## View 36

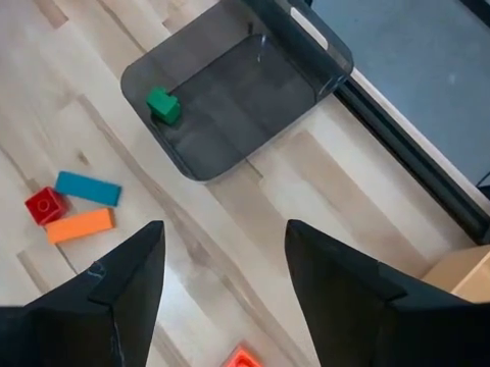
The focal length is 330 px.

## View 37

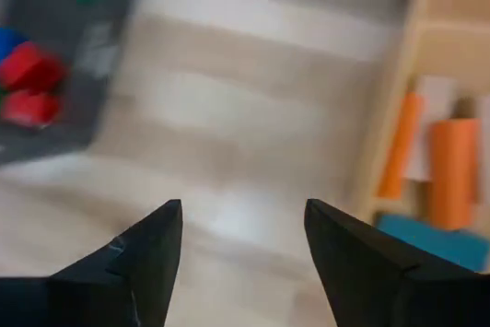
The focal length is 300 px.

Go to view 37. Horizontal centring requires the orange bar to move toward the left.
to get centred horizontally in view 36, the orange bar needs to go right.
